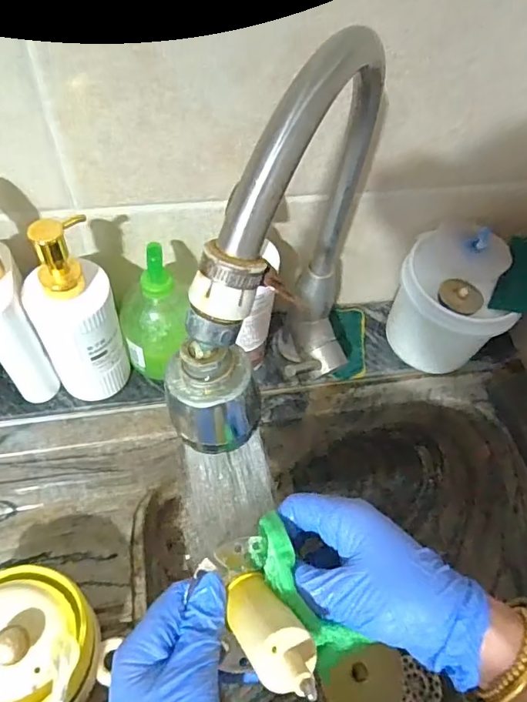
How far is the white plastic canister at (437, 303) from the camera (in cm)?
56.9
